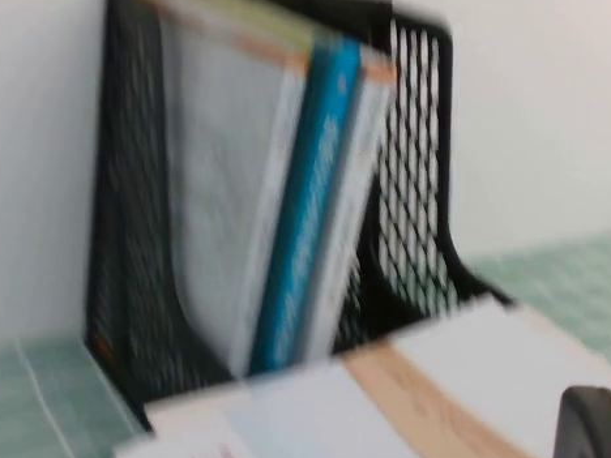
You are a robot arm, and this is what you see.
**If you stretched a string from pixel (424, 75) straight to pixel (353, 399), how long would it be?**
31.3 centimetres

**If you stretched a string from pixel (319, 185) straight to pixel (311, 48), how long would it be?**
7.5 centimetres

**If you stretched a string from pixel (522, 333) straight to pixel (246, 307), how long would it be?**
19.7 centimetres

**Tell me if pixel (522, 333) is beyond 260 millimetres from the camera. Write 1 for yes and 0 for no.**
1

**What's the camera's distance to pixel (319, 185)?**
44.1 centimetres

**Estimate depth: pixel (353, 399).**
44.2 centimetres

